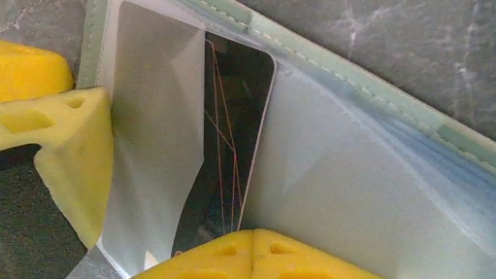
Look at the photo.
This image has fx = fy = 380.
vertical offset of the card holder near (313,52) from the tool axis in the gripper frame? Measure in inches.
The TCP, moving up or down in the gripper's own frame to center on the card holder near (313,52), needs to go 1.9 inches up.

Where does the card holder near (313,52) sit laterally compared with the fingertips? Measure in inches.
Roughly 0.5 inches to the right for the card holder near (313,52).

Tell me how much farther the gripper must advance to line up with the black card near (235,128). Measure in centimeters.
1.2 centimeters more.

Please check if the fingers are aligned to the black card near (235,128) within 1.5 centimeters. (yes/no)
No.

